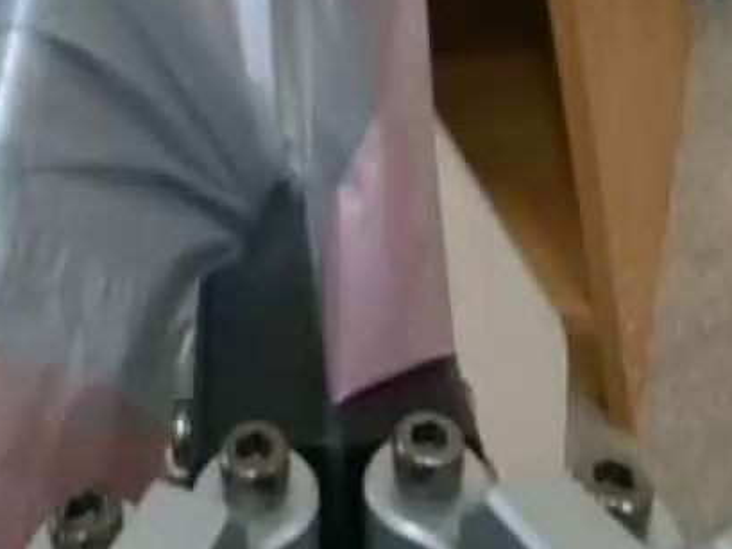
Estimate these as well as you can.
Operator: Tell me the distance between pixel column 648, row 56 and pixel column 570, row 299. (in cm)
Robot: Just about 14.6 centimeters.
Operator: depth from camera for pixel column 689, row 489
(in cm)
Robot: About 54.0 centimeters.
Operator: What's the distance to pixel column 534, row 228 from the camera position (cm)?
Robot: 57.6 centimeters, roughly.
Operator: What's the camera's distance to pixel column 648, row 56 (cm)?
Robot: About 59.7 centimeters from the camera.
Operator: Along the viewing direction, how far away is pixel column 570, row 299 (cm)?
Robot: The depth is 54.2 centimeters.
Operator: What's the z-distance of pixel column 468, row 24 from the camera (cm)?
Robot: I'd say 72.3 centimeters.
